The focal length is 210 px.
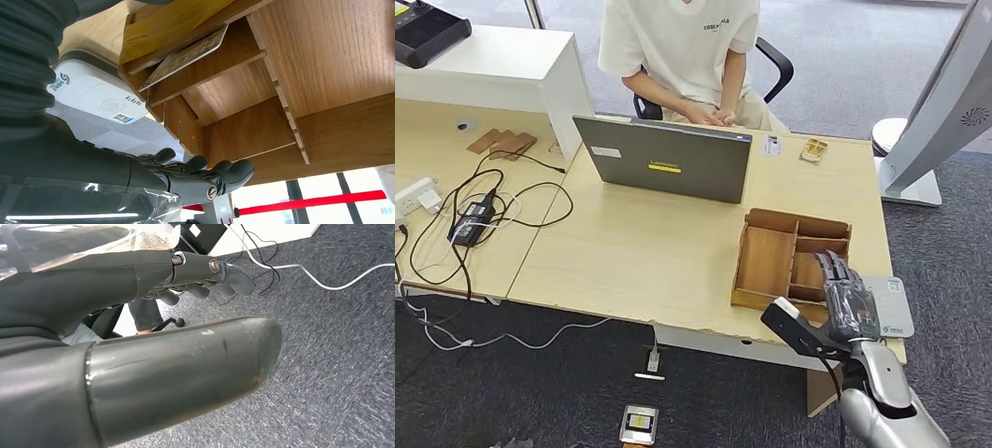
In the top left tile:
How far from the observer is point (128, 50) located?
160mm

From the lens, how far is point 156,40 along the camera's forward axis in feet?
0.501

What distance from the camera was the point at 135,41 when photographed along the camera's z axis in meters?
0.161

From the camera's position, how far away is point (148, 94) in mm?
181
